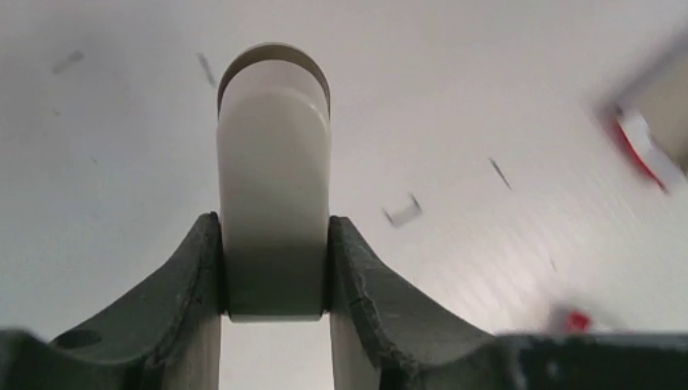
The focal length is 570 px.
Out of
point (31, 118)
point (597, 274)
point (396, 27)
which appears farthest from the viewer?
point (597, 274)

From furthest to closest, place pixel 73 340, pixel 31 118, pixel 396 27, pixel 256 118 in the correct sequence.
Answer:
pixel 396 27 > pixel 31 118 > pixel 256 118 > pixel 73 340

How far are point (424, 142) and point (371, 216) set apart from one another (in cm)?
3.6

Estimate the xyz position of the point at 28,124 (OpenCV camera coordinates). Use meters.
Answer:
(-0.116, -0.026, 0.197)

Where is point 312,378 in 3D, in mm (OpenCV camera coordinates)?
(-13, 70, 221)

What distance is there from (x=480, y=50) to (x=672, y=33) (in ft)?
0.280

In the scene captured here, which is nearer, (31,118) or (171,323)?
(171,323)

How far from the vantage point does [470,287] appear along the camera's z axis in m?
0.233

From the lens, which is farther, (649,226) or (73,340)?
(649,226)

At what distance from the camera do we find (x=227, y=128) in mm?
106

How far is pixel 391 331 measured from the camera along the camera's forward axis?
0.077m

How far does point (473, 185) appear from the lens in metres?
0.232

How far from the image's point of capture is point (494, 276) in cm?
23.5

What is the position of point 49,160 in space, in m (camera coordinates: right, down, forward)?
(-0.108, -0.012, 0.199)

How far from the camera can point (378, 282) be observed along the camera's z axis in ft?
0.325

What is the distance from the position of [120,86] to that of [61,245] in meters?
0.062

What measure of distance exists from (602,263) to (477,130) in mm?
76

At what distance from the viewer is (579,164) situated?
24.1 centimetres

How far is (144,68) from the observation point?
0.205m

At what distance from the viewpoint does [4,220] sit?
0.645 feet

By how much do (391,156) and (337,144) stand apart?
22mm

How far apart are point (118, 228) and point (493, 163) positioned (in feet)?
0.484

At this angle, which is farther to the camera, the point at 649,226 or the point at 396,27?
the point at 649,226
